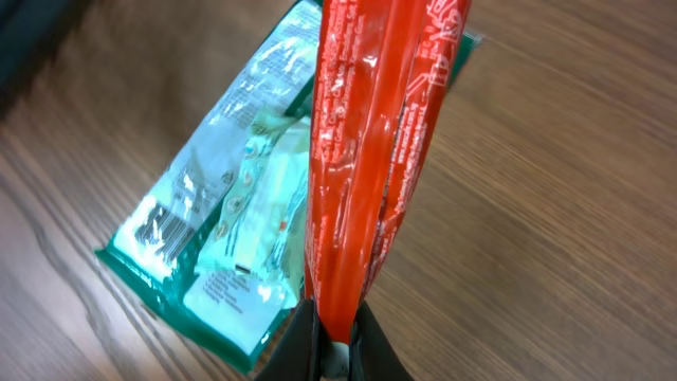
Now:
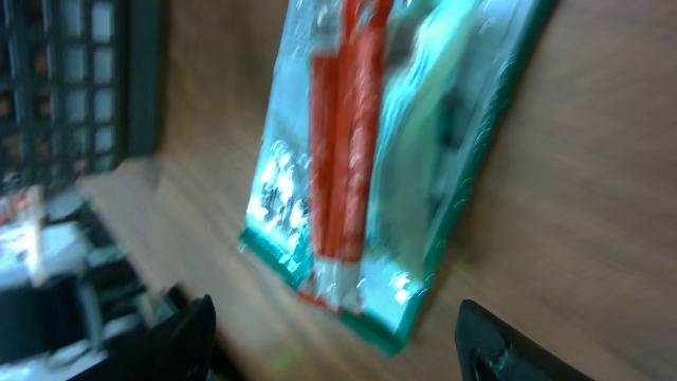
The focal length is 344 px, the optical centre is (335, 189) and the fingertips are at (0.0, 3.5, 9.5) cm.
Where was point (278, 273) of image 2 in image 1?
[135, 294]
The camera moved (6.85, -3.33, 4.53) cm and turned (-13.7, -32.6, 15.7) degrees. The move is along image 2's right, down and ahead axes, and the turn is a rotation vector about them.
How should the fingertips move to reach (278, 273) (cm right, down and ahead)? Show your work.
In image 1: (135, 294)
Lens distortion: small
With the camera's turn undone = (135, 294) rotated by (13.7, 32.6, -15.7) degrees = (371, 218)
Disparity in x = 371 − 278 = 93 px
Pixels from centre = 371 − 335 = 36 px
Depth = (focal length × move right − pixels from centre × move ahead) ÷ disparity = (344 × 6.85 − 36 × 4.53) ÷ 93 = (2356.4 − 163.08) ÷ 93 = 2193.32 ÷ 93 = 23.6 cm
Right of the camera = (x − centre x) × depth ÷ focal length = (278 − 335) × 23.6 ÷ 344 = -3.9 cm
Down from the camera = (y − centre y) × depth ÷ focal length = (273 − 189) × 23.6 ÷ 344 = 5.8 cm
Offset = (right, down, depth) − fingertips = (-3.9, 5.8, 23.6) − (0.0, 3.5, 9.5) = (-3.9, 2.3, 14.1) cm
Between the fingers? no
